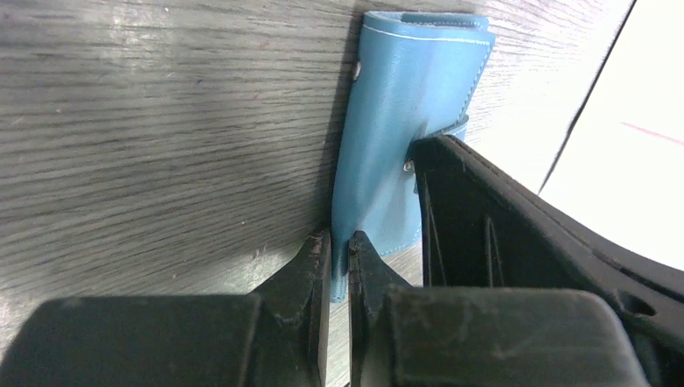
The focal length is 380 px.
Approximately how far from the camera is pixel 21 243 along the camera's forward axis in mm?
70

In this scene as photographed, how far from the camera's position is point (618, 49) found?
1.410 feet

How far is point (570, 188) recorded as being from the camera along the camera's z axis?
23.46 inches

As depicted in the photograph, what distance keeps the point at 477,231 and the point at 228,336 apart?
4.47 inches

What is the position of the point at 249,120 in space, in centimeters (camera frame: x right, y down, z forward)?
(-2.3, -1.9, 9.5)

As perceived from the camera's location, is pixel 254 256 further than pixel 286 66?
Yes

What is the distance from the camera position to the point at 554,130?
0.440 metres

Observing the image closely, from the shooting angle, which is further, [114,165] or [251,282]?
[251,282]

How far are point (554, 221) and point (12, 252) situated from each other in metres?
0.142

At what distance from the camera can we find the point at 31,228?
70 millimetres

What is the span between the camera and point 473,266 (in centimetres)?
13.3

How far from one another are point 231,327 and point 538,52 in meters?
0.272

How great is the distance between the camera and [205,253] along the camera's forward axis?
10.8cm

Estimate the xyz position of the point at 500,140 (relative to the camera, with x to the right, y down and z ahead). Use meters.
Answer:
(0.121, -0.040, 0.286)

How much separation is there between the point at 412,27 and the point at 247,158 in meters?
0.059

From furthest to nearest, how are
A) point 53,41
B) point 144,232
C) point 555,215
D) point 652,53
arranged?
point 652,53 > point 555,215 > point 144,232 > point 53,41

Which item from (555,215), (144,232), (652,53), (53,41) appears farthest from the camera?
(652,53)

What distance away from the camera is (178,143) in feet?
0.275

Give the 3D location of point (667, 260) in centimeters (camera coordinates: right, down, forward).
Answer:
(50.9, 10.4, 58.4)

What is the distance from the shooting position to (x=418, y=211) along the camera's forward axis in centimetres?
17.6

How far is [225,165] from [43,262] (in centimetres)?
4.3

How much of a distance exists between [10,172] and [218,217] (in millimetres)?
48
